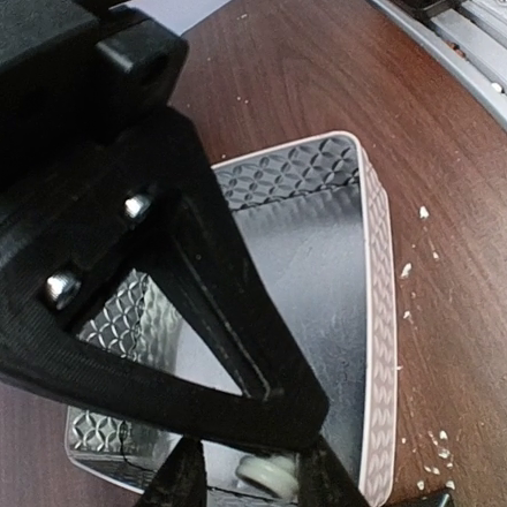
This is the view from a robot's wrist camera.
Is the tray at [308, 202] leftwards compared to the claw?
no
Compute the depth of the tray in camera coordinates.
around 22.4 centimetres
